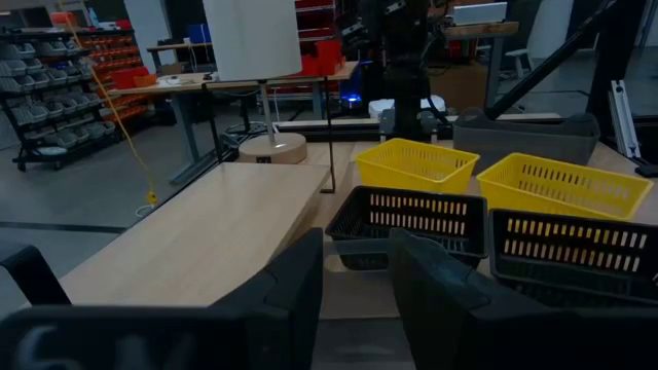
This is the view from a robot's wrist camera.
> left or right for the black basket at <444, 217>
right
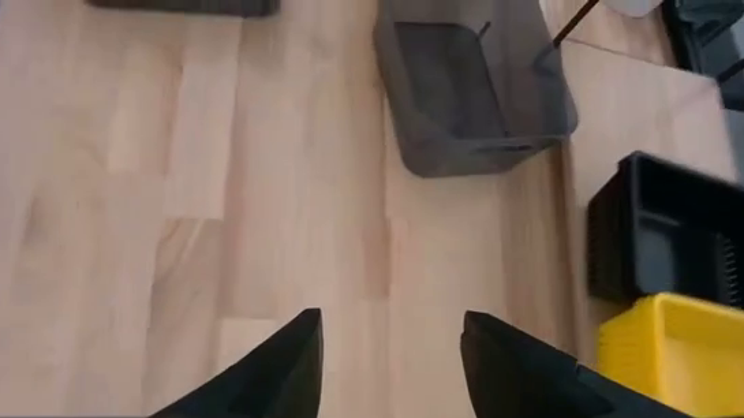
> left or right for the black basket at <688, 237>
right
